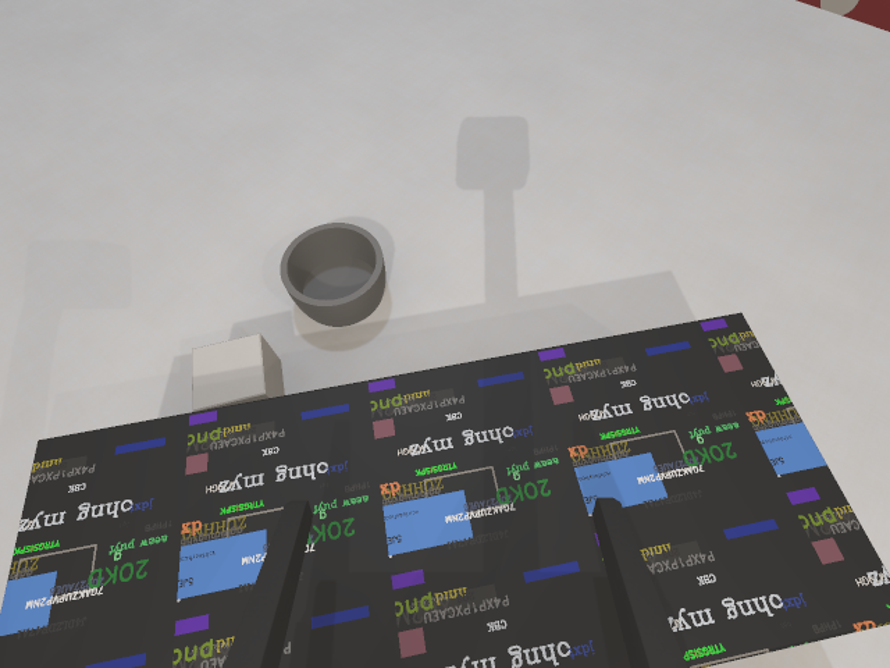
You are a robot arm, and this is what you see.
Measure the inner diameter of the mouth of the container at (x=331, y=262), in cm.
4.2 cm.
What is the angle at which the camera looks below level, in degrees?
62°.
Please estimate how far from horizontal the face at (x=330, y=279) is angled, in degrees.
0°.
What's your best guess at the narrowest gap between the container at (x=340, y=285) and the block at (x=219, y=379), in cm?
2.3 cm.
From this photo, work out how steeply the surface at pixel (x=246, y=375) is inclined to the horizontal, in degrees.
0°.
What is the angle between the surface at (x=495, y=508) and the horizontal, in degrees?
0°.
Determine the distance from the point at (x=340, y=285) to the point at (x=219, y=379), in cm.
7.6 cm.
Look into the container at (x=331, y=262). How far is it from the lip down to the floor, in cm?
2.1 cm.
